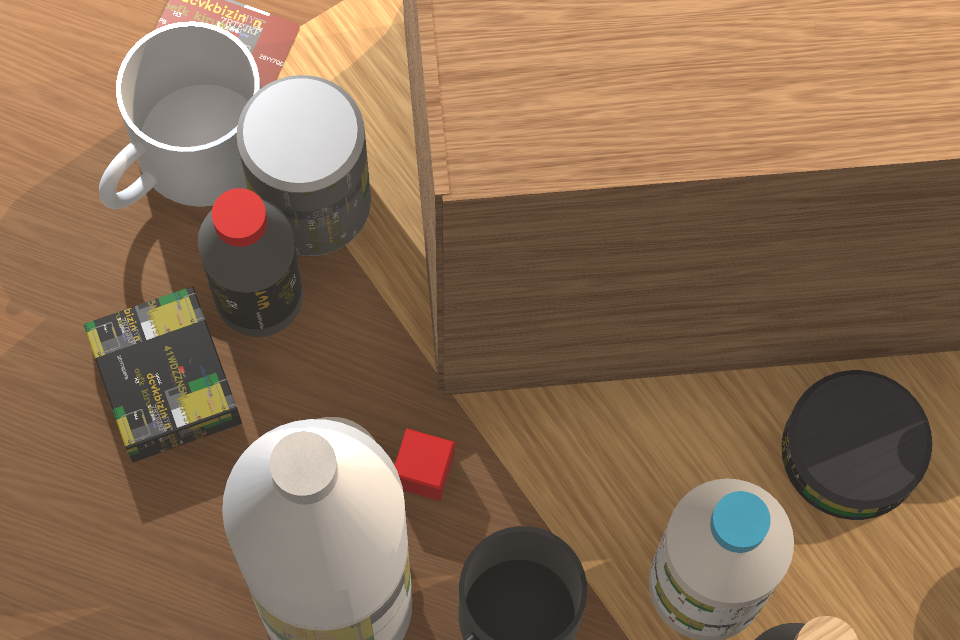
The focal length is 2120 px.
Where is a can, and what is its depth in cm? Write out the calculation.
Position in the image: (856, 444)
Edges: (824, 511), (889, 379)
Span in the image = √((889 - 824)² + (511 - 379)²) = 147 px
True span ≈ 8.7 cm
Distance = focal length · true span / span in the image = 2120 · 8.7 / 147 = 125.5 cm
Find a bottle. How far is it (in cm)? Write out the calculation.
Position in the image: (720, 559)
Edges: (667, 525), (771, 594)
Span in the image = √((771 - 667)² + (594 - 525)²) = 125 px
True span ≈ 6.6 cm
Distance = focal length · true span / span in the image = 2120 · 6.6 / 125 = 111.9 cm
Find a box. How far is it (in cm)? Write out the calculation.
Position in the image: (162, 374)
Edges: (138, 305), (186, 442)
Span in the image = √((186 - 138)² + (442 - 305)²) = 145 px
True span ≈ 8.8 cm
Distance = focal length · true span / span in the image = 2120 · 8.8 / 145 = 128.7 cm
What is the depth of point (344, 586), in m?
1.012
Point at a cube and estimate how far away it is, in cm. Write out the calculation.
Position in the image: (424, 463)
Edges: (415, 493), (431, 436)
Span in the image = √((431 - 415)² + (493 - 436)²) = 59 px
True span ≈ 3.6 cm
Distance = focal length · true span / span in the image = 2120 · 3.6 / 59 = 129.4 cm
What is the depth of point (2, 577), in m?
1.249
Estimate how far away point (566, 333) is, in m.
1.198
